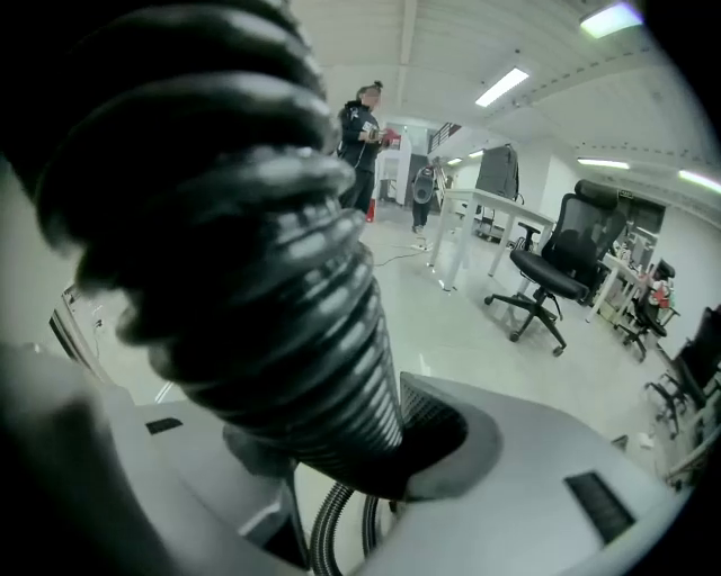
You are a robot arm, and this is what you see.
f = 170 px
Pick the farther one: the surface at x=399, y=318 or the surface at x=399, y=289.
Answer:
surface at x=399, y=289
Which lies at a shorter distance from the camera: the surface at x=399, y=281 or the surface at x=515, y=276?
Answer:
surface at x=399, y=281
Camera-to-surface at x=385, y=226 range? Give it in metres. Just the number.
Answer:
3.24
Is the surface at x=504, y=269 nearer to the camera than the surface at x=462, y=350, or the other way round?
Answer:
surface at x=462, y=350
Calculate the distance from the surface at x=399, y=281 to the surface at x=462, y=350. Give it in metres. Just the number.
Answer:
0.72
